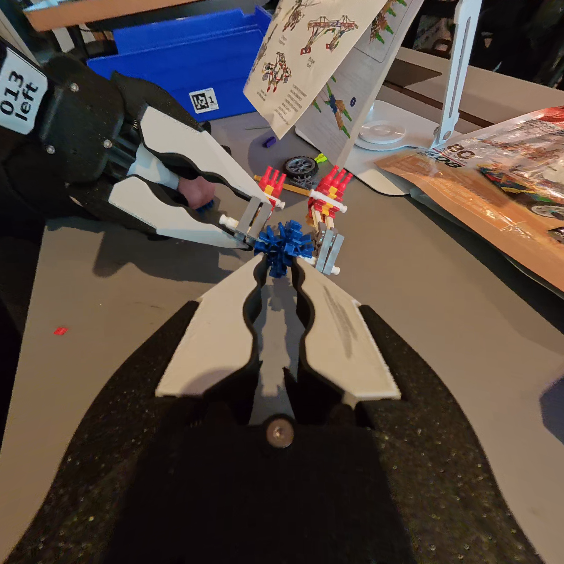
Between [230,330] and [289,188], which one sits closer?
[230,330]

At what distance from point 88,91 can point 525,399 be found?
0.343 meters

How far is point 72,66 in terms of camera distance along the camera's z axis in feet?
0.510

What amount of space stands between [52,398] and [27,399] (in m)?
0.020

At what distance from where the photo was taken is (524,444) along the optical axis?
13.6cm

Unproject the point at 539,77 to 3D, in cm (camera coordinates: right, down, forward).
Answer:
(137.4, -109.5, 126.4)

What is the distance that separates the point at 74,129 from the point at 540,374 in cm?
34.8

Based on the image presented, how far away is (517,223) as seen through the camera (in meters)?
0.197

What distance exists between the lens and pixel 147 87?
0.507 ft

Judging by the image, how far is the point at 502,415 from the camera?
145mm

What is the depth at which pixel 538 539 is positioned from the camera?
116 millimetres

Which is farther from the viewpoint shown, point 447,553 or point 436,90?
point 436,90

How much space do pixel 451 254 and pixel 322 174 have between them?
17.8 cm

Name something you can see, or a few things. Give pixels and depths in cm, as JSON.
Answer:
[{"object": "grey connector block", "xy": [256, 220], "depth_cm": 14.9}, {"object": "small wheel", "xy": [301, 166], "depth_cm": 31.0}, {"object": "blue bin", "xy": [189, 61], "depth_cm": 35.4}, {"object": "propped instruction sheet", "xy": [305, 61], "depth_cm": 19.1}]

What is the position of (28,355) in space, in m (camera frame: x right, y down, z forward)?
(-0.211, 0.061, 0.197)

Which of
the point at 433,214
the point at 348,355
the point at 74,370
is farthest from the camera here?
the point at 433,214

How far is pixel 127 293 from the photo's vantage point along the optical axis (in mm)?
225

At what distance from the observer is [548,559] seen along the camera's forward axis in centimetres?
11.2
